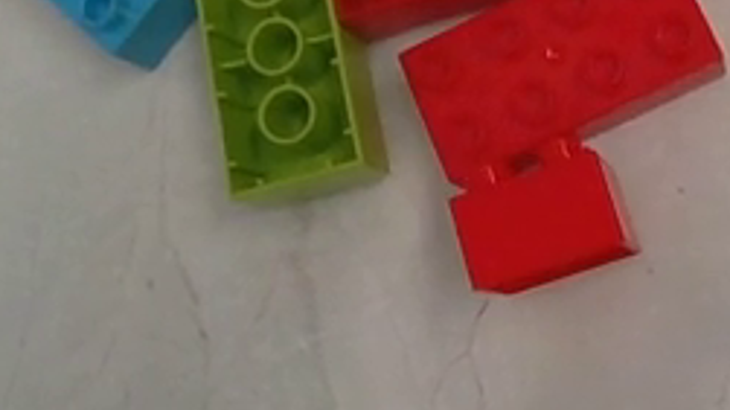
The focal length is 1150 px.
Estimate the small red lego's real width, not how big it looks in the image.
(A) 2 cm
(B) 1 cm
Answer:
A
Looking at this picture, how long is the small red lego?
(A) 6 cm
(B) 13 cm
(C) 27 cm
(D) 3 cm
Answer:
D
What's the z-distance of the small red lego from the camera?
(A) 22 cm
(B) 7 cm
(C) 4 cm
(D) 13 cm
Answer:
A
